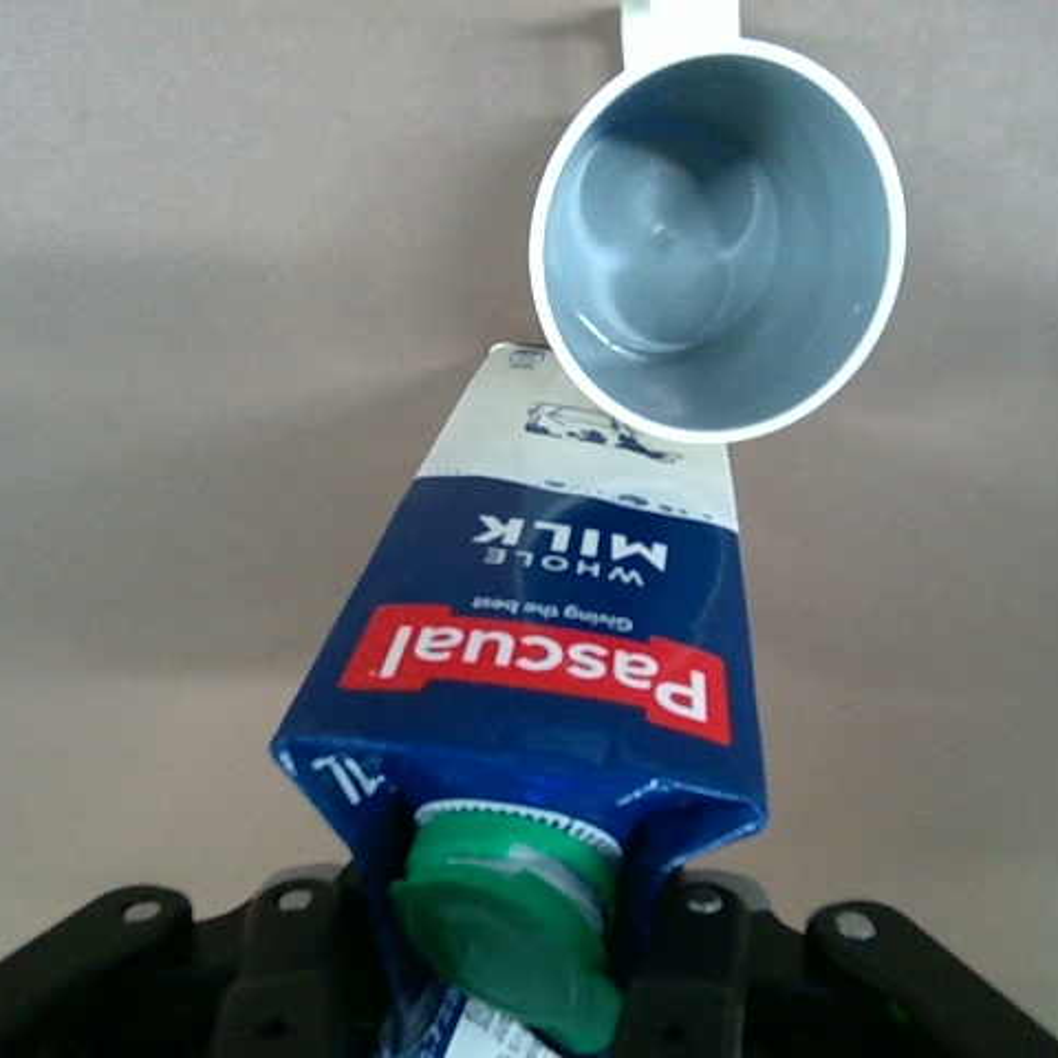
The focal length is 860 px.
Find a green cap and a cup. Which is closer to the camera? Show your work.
Green cap: at (503, 898), depth ~ 10.3 cm
Cup: at (719, 221), depth ~ 26.1 cm
Comparison: 10.3 < 26.1
Closer to the camera: green cap
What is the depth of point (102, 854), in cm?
35.5
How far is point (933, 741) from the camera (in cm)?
34.4
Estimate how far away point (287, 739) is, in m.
0.106
